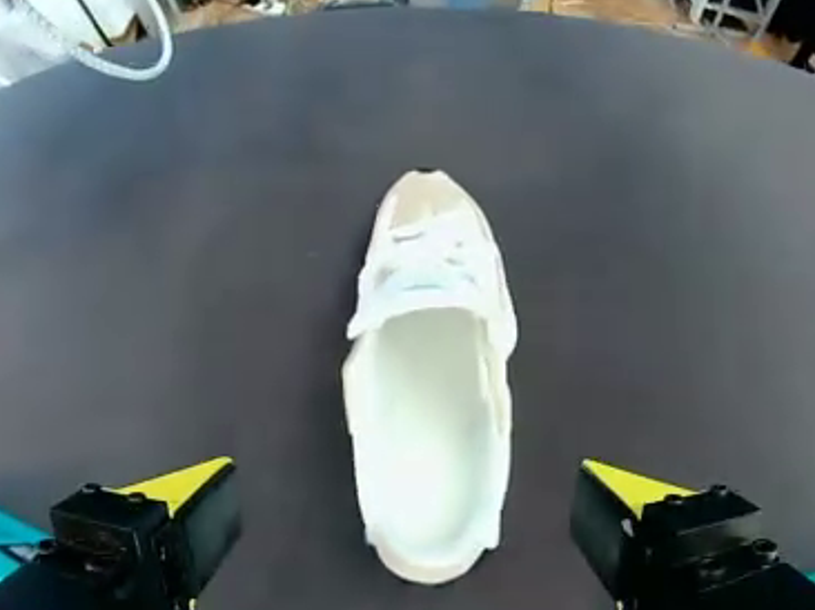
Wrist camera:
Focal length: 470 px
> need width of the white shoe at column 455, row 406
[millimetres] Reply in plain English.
Just about 88 mm.
